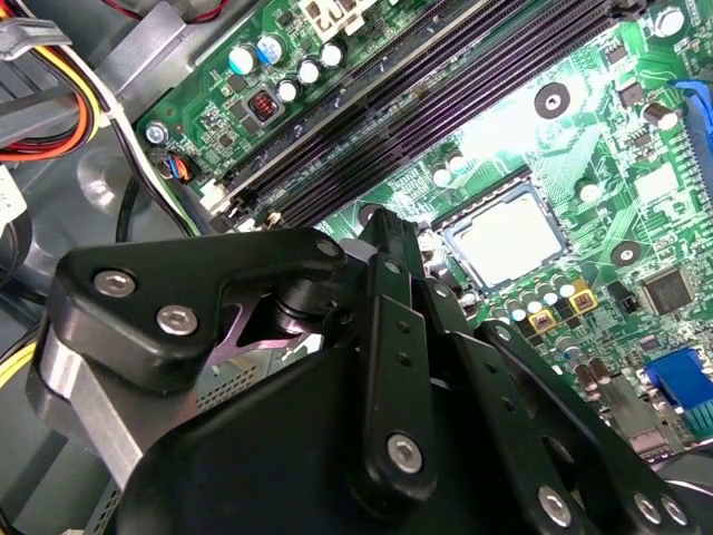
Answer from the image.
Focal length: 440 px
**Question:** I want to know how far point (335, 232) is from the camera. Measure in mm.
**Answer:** The range from the camera to point (335, 232) is 179 millimetres.

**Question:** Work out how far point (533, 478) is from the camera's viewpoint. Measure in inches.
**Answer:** In this image, the depth of point (533, 478) is roughly 2.7 inches.

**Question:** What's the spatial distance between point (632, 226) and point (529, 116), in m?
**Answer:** Measured in 3D, the distance from point (632, 226) to point (529, 116) is 0.065 metres.

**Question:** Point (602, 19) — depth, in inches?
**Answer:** Looking through the camera, point (602, 19) is about 5.1 inches away.

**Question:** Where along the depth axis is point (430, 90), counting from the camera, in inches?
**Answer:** Point (430, 90) is at a depth of 5.8 inches.

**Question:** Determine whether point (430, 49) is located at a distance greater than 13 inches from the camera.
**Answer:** no

